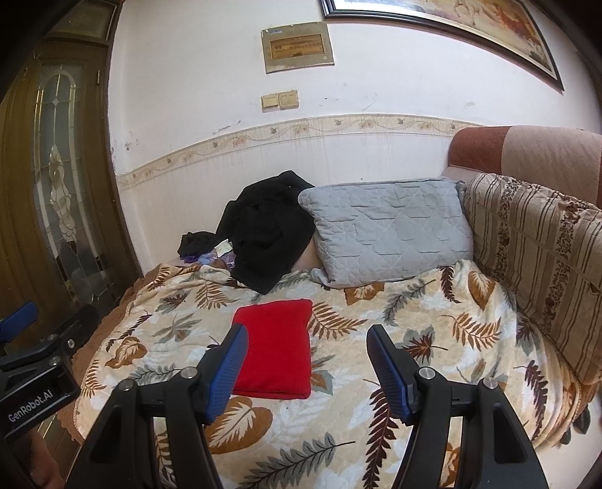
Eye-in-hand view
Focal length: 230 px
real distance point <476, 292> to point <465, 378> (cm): 30.5
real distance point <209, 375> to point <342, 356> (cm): 43.5
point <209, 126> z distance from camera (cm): 93.3
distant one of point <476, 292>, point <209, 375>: point <476, 292>
